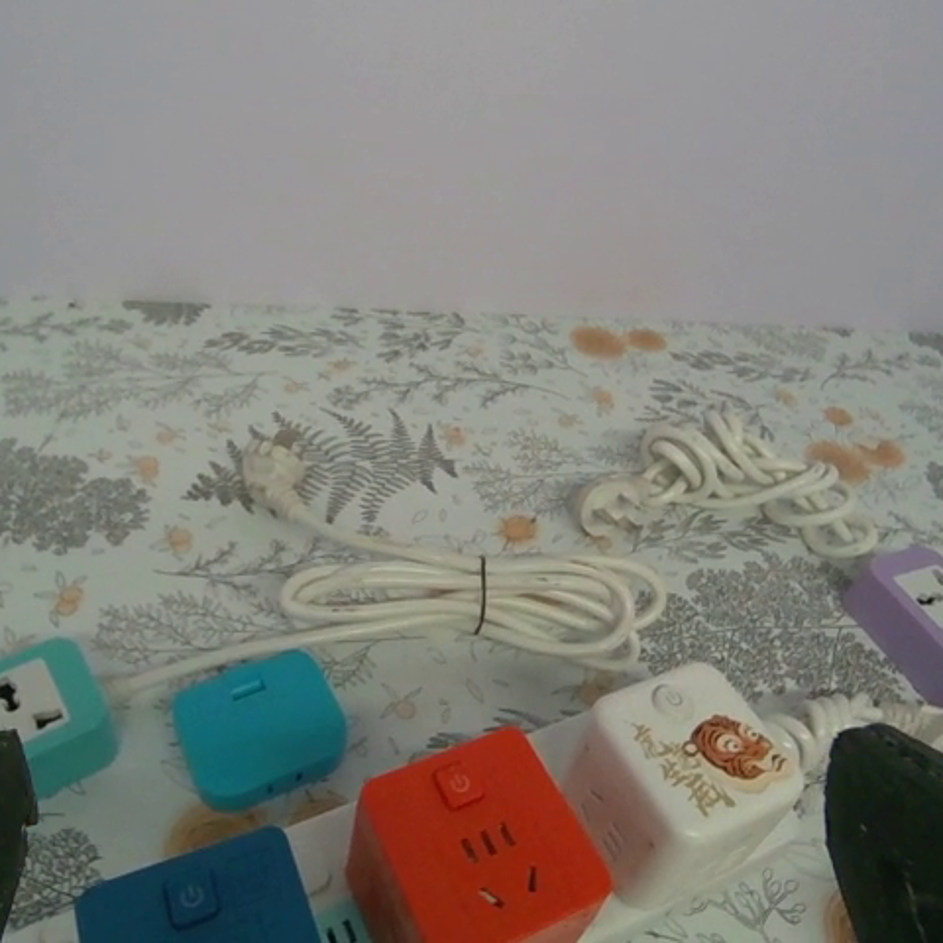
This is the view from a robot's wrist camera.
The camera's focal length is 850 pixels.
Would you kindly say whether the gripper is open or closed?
The gripper is open, with its dark fingers far apart at the left and right edges.

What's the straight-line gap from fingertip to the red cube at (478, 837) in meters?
0.174 meters

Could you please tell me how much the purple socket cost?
Can't tell from the photo

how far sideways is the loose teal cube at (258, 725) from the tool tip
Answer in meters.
0.065 meters left

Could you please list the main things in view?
Colourful power sockets, white cables, a power strip, a blue case, a patterned cloth and dark gripper fingers

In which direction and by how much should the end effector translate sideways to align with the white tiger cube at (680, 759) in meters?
0.086 meters right

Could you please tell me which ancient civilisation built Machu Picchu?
Machu Picchu was built by the Inca civilisation in the fifteenth century.

